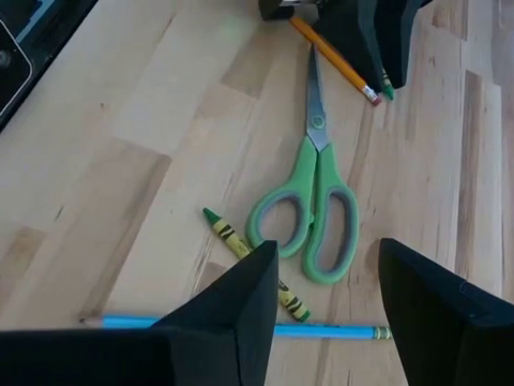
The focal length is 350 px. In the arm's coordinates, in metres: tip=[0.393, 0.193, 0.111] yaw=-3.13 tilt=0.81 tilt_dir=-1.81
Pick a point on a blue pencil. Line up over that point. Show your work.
Blue pencil: at (320, 331)
Where the gripper would land: (263, 299)
Gap right in the picture: about 0.036 m
Gap up in the picture: about -0.018 m
Picture right, in the arm's axes = (cos(yaw), sin(yaw)) = (cos(-3.13), sin(-3.13)) = (-1.000, -0.012)
Picture up, in the arm's axes = (-sin(yaw), cos(yaw)) = (0.012, -1.000)
Move = gap right * picture right + gap up * picture up = 0.036 * (-1.000, -0.012) + (-0.018) * (0.012, -1.000) = (-0.036, 0.018) m
New position = tip + move = (0.393, 0.193) + (-0.036, 0.018) = (0.357, 0.211) m
Length of the move = sqrt((-0.036)^2 + 0.018^2) = 0.040 m
Lined up before moving (within 0.02 m)? 0.040 >= 0.02, so no
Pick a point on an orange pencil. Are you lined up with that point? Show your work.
Orange pencil: at (299, 23)
Where the gripper would land: (263, 299)
Gap right in the picture: about 0.018 m
Gap up in the picture: about 0.226 m
Picture right, in the arm's axes = (cos(yaw), sin(yaw)) = (cos(-3.13), sin(-3.13)) = (-1.000, -0.012)
Picture up, in the arm's axes = (-sin(yaw), cos(yaw)) = (0.012, -1.000)
Move = gap right * picture right + gap up * picture up = 0.018 * (-1.000, -0.012) + 0.226 * (0.012, -1.000) = (-0.015, -0.226) m
New position = tip + move = (0.393, 0.193) + (-0.015, -0.226) = (0.378, -0.033) m
Length of the move = sqrt((-0.015)^2 + (-0.226)^2) = 0.226 m
Lined up (within 0.02 m)? 0.226 >= 0.02, so no
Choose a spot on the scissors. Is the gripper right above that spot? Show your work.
Scissors: at (315, 176)
Where the gripper would land: (263, 299)
Gap right in the picture: about 0.032 m
Gap up in the picture: about 0.085 m
Picture right, in the arm's axes = (cos(yaw), sin(yaw)) = (cos(-3.13), sin(-3.13)) = (-1.000, -0.012)
Picture up, in the arm's axes = (-sin(yaw), cos(yaw)) = (0.012, -1.000)
Move = gap right * picture right + gap up * picture up = 0.032 * (-1.000, -0.012) + 0.085 * (0.012, -1.000) = (-0.031, -0.085) m
New position = tip + move = (0.393, 0.193) + (-0.031, -0.085) = (0.362, 0.108) m
Length of the move = sqrt((-0.031)^2 + (-0.085)^2) = 0.090 m
Lined up (within 0.02 m)? 0.090 >= 0.02, so no
